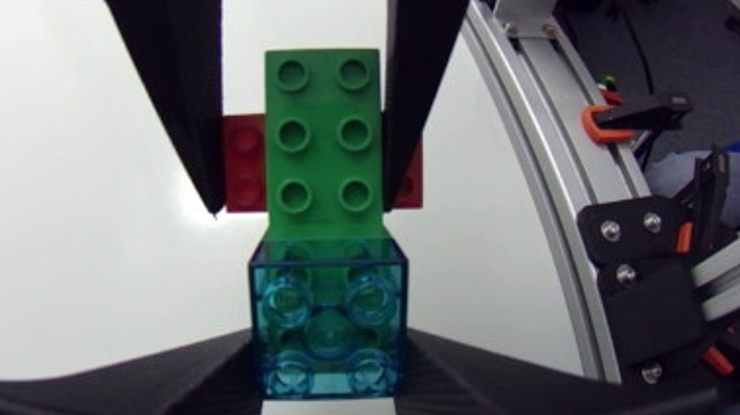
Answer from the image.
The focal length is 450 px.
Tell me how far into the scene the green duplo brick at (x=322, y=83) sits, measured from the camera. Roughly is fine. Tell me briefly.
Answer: The depth is 11 cm.
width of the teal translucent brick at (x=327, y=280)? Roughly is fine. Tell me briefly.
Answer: Just about 3 cm.
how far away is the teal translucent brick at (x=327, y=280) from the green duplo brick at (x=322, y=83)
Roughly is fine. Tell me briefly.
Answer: Close to 5 cm.
